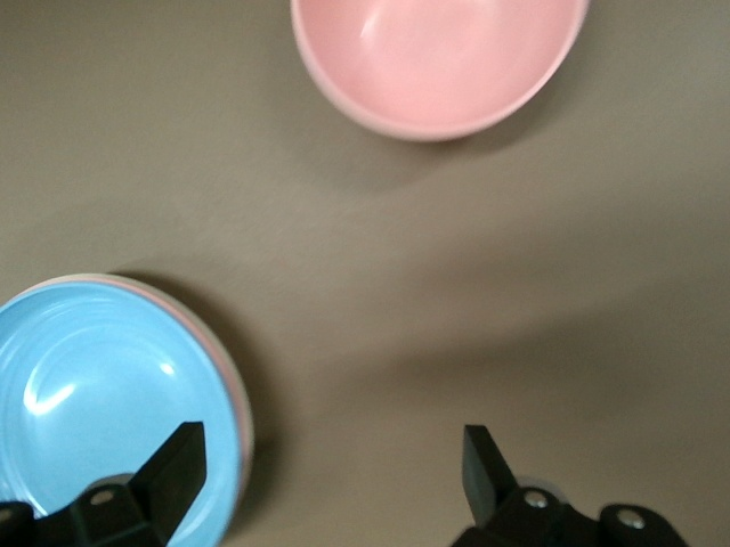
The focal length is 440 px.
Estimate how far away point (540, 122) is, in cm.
25.0
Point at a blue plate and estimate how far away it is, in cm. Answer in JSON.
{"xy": [105, 373], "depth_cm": 29.0}
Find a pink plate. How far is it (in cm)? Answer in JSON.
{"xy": [416, 68], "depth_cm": 24.6}
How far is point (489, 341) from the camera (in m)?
0.265
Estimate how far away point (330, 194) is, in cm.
26.9
